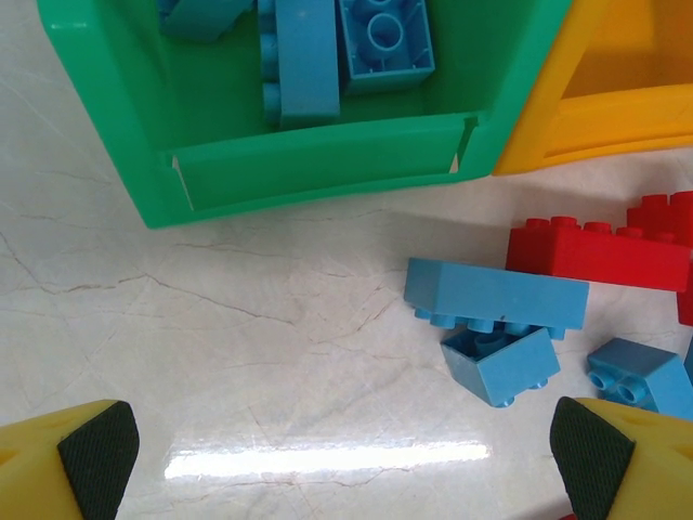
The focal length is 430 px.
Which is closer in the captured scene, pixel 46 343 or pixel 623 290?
pixel 46 343

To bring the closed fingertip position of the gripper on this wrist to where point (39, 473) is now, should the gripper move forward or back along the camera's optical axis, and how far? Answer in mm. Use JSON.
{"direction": "back", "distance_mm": 28}

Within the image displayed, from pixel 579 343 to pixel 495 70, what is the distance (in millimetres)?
140

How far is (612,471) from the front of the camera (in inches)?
2.91

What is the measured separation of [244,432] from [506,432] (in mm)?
119

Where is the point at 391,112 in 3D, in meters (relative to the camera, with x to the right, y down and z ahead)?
(0.021, -0.060, 0.172)

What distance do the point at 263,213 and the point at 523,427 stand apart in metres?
0.153

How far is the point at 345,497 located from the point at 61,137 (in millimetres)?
182

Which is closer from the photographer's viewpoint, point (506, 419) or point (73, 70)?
point (73, 70)

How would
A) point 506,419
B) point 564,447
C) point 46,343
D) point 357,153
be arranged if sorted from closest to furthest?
1. point 564,447
2. point 357,153
3. point 46,343
4. point 506,419

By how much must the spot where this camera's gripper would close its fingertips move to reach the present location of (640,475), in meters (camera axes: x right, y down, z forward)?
(0.047, -0.001, -0.025)

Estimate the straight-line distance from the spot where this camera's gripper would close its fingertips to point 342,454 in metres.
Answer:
0.099

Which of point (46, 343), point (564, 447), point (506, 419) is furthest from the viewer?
point (506, 419)

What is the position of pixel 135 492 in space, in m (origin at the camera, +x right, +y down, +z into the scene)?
(-0.080, 0.090, 0.164)

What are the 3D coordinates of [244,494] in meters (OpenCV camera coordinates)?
(-0.039, 0.095, 0.172)

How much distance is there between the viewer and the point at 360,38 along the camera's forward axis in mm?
150

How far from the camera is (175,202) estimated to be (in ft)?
0.416

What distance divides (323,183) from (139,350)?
0.096 m

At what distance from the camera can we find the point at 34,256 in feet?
0.501

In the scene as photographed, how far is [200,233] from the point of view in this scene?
0.538 ft

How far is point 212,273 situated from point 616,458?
13.8 cm

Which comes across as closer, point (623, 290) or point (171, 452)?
point (171, 452)

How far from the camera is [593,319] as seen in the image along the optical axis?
7.95 inches

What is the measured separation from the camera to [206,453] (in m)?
0.169

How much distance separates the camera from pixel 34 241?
0.500 ft

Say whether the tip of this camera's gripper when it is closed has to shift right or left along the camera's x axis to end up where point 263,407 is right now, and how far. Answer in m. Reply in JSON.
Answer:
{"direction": "left", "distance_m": 0.032}

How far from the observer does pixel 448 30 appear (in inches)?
5.63
